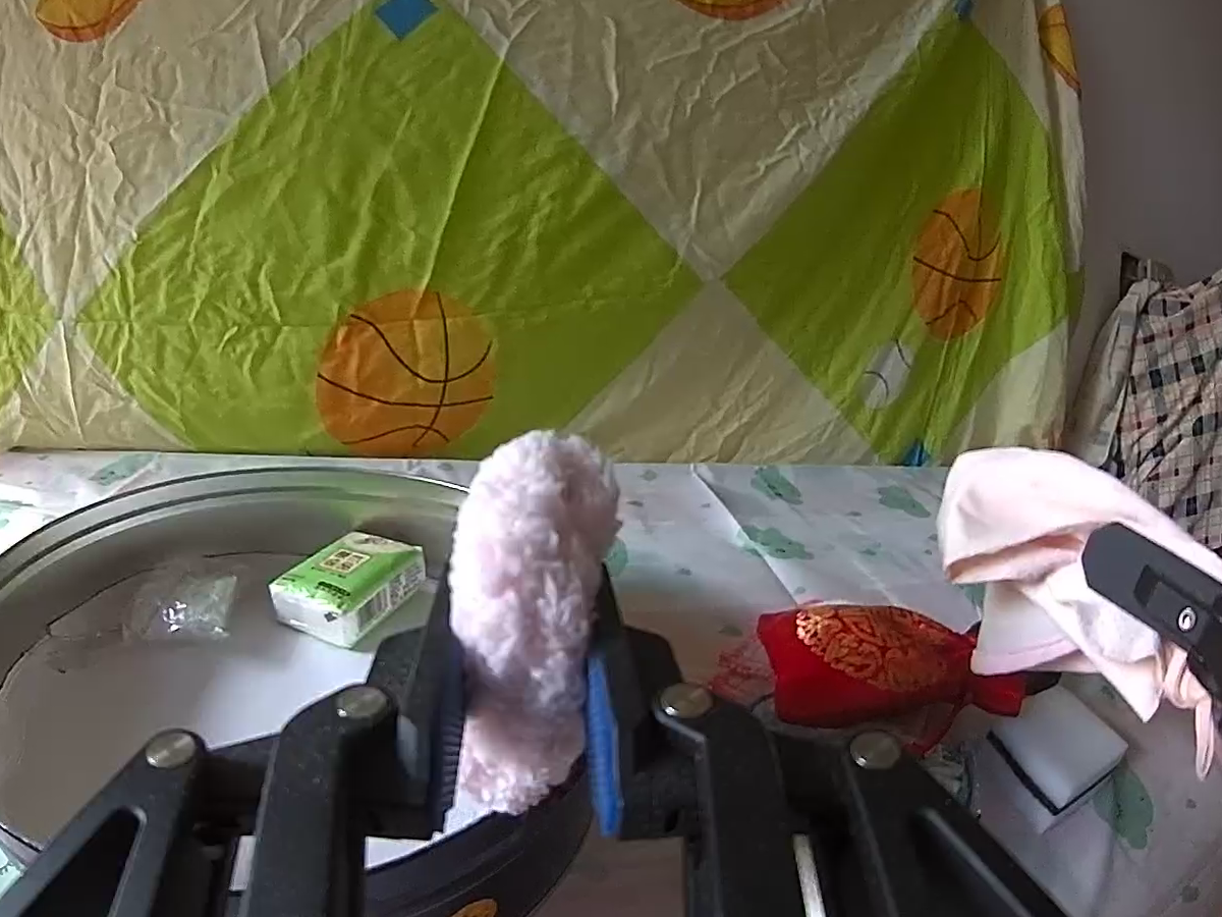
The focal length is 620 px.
Input: Does the fluffy pale pink sock at pixel (538, 522) stretch wider than 0.01 m?
Output: yes
Input: Estimate the real-world distance between the fluffy pale pink sock at pixel (538, 522) and the round metal tray at pixel (447, 899).
Output: 0.099 m
